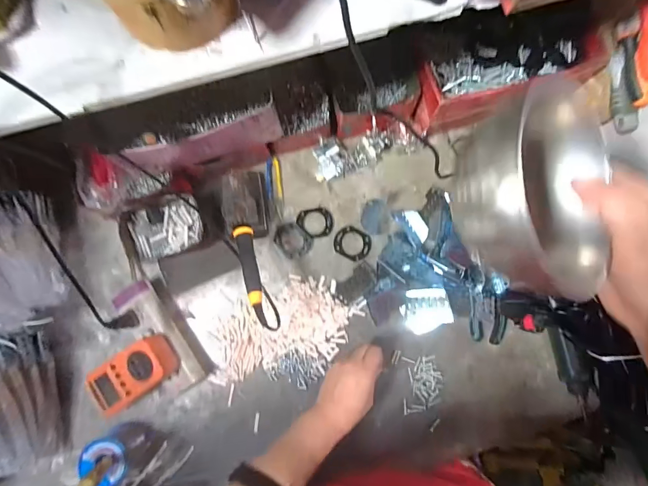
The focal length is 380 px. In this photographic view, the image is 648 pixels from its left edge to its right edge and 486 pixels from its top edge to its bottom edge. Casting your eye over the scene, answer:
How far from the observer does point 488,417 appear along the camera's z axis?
561 mm

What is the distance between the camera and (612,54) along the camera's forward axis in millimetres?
505

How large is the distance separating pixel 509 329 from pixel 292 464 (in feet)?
1.22

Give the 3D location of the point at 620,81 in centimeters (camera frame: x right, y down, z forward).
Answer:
(42.2, -22.9, 50.2)

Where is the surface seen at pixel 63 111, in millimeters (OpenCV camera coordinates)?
(-205, -104, 315)

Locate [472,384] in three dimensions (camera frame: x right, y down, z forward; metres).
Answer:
(0.231, 0.219, 0.563)

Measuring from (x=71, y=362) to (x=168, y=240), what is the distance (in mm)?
225

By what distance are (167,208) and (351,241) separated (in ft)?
0.94

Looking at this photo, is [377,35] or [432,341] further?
[432,341]

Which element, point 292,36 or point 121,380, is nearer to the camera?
point 292,36

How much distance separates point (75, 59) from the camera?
0.32 m

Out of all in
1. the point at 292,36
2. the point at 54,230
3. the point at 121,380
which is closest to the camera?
the point at 292,36

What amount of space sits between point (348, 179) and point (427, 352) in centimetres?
30.1

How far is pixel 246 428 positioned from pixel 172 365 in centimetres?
14.3

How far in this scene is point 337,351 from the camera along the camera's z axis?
1.893 feet

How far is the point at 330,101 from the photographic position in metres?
0.56

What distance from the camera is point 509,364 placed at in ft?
1.85

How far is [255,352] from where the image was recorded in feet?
1.90

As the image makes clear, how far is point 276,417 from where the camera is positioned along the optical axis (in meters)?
0.57

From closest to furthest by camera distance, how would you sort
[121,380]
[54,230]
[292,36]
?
[292,36] → [121,380] → [54,230]

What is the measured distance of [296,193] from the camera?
61.5 cm

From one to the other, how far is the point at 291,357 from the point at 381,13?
46.2 cm

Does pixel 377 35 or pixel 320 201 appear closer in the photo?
pixel 377 35
